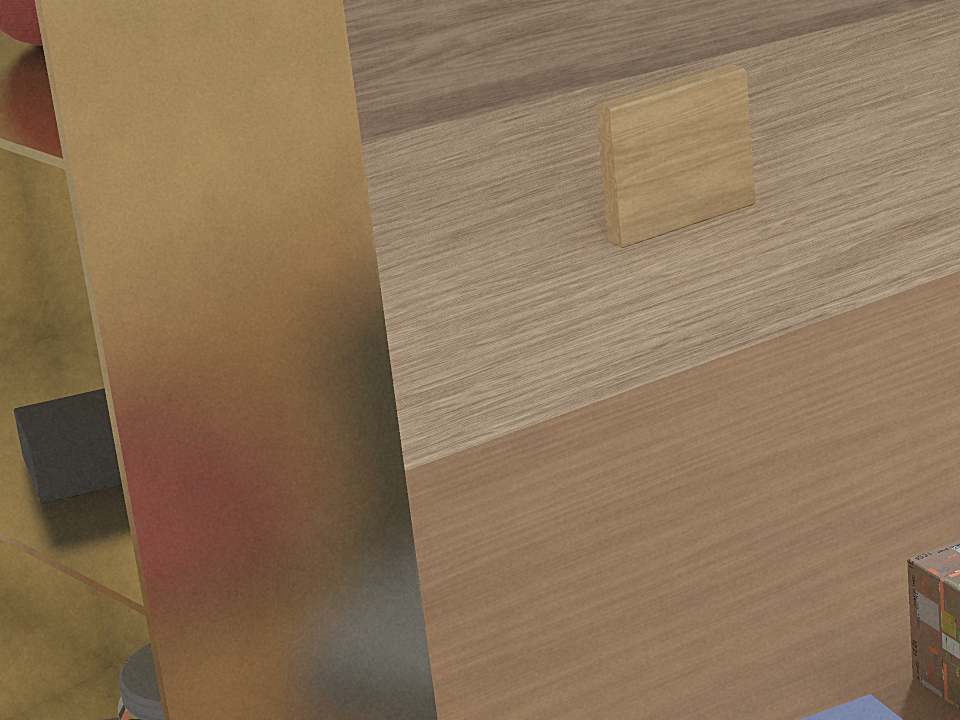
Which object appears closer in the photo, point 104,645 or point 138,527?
point 138,527

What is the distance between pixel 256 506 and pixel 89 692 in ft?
1.343

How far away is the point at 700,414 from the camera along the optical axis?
195.4 cm

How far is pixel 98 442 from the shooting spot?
1395mm

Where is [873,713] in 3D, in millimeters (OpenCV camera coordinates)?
(218, 196, 1483)

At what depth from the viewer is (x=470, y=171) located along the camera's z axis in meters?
4.705

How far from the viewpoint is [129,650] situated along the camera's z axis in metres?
1.672

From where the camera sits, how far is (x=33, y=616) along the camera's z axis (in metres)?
1.647

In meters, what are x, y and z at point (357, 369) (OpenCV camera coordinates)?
(-0.061, 0.005, 1.333)

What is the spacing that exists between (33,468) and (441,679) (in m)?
0.360

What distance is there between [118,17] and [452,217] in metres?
3.325

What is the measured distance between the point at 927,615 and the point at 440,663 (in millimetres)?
309

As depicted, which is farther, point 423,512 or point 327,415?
point 423,512

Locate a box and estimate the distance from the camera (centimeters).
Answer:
(68, 445), 139.1 centimeters

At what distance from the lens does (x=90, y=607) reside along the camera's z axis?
1.675 metres

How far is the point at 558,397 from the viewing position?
3810mm

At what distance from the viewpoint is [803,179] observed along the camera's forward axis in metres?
4.495

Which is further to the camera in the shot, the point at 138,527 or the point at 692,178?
the point at 692,178
